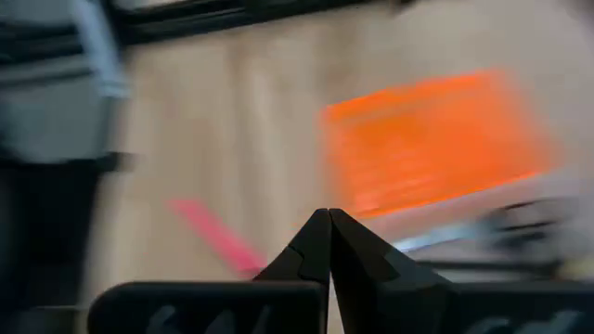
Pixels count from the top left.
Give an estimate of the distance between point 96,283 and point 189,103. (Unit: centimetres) approx. 25 centimetres
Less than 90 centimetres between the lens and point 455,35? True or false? true
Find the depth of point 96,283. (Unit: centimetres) approx. 31 centimetres
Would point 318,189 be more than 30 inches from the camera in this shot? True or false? false
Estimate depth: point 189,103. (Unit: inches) approx. 17 inches
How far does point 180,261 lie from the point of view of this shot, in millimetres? approx. 312 millimetres
